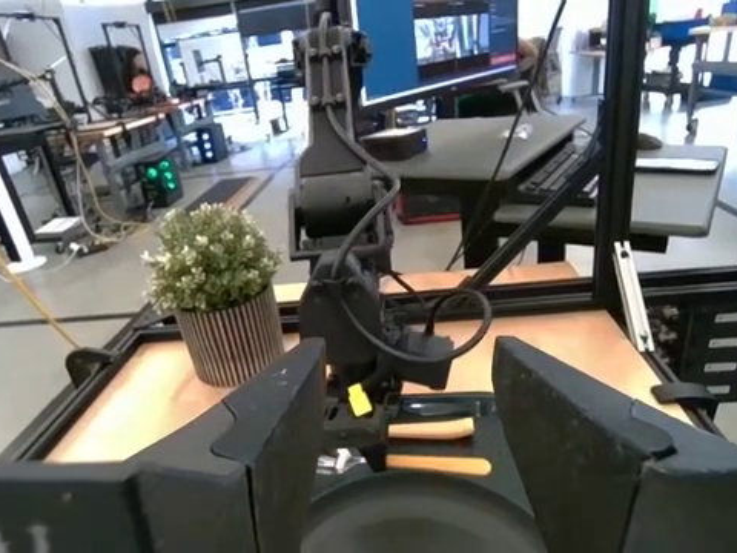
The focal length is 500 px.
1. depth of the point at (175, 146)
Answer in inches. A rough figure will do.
230 inches.
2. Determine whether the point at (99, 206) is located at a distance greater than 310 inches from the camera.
No.
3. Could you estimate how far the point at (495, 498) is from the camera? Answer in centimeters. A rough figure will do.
44 centimeters.
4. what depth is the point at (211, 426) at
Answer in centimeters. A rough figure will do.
7 centimeters.
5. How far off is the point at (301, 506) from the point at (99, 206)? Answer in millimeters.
5705 millimeters.
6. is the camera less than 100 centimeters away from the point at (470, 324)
Yes.
